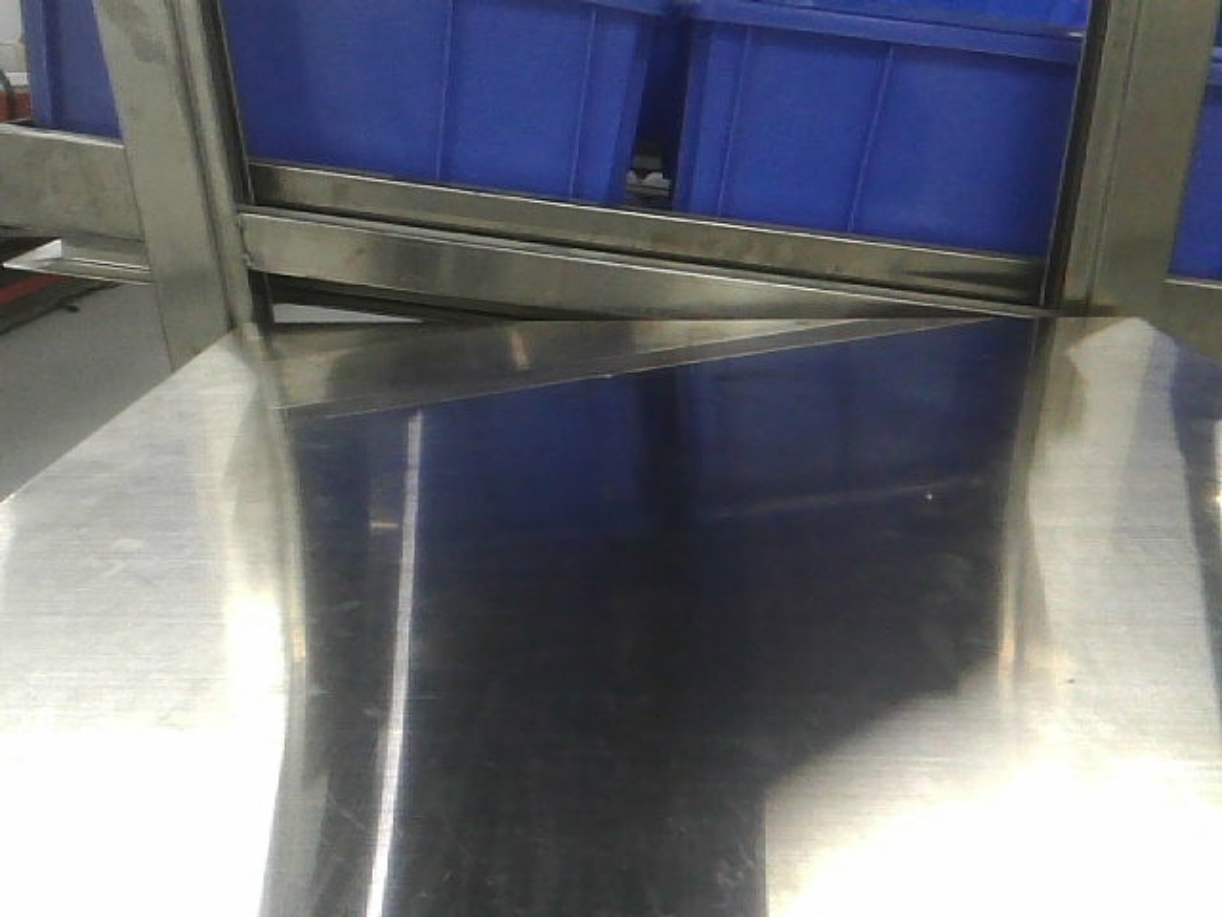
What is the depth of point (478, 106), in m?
0.694
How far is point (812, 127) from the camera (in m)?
0.690
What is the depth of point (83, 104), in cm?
70.8
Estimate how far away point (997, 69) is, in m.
0.661
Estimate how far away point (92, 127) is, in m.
0.717
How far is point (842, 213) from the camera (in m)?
0.710
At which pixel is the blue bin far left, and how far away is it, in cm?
(71, 81), 70.4 cm
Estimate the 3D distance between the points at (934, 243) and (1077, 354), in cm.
13.5
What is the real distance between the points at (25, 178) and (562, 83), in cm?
39.5
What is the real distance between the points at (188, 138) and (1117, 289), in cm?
63.2
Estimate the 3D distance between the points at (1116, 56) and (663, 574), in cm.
48.5
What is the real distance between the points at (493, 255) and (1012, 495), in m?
0.440
